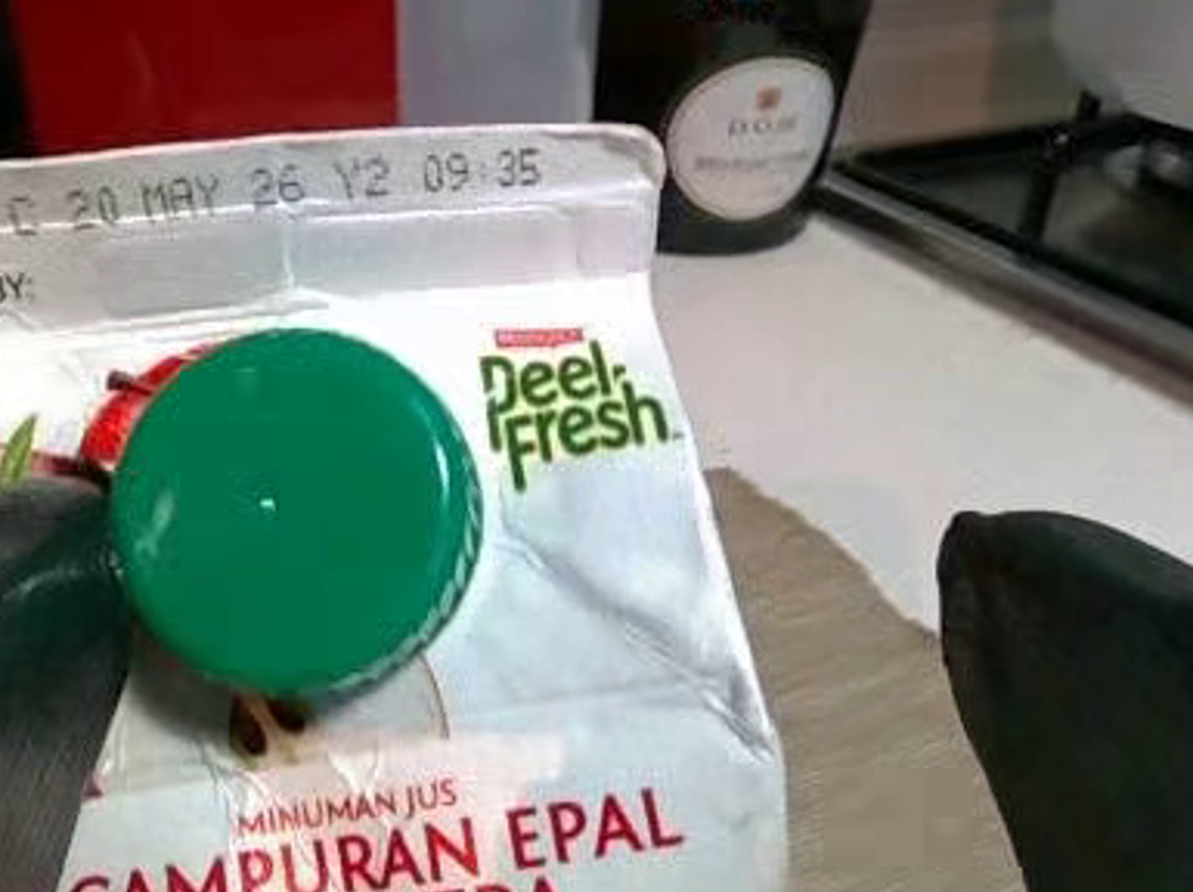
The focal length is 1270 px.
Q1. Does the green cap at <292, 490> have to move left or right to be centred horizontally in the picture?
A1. right

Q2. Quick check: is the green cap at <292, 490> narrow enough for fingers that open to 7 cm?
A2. yes

